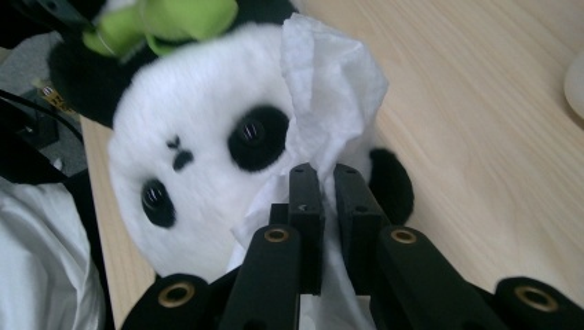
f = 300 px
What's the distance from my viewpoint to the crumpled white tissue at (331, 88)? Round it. 10 centimetres
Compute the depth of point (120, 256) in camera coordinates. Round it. 20 centimetres
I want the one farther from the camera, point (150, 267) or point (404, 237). point (150, 267)
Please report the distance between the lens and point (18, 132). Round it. 114 centimetres
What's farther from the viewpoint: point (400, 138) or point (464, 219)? point (400, 138)
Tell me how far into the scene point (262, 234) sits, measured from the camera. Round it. 7 centimetres
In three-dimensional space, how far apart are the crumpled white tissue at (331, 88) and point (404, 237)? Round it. 5 centimetres
